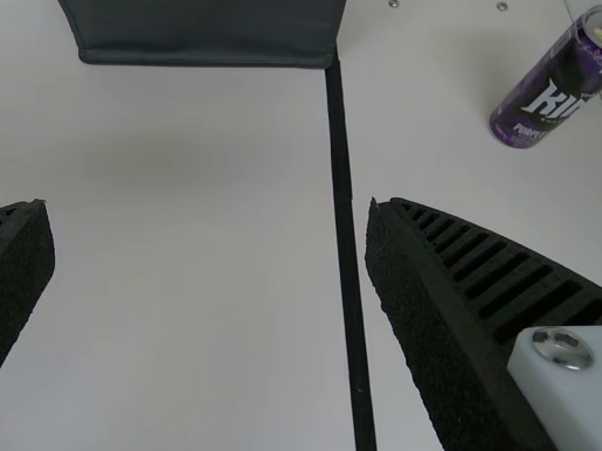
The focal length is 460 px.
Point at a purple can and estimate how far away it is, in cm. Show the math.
Pixel: (555, 87)
Edge pixels: (541, 57), (586, 102)
Size in the image = sqrt((586 - 541)^2 + (102 - 57)^2) = 64 px
True size: about 5.6 cm
Depth = focal length * true size / size in the image = 460 * 5.6 / 64 = 40.2 cm
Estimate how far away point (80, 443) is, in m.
0.37
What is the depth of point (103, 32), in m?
0.50
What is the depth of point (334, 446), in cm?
37.7
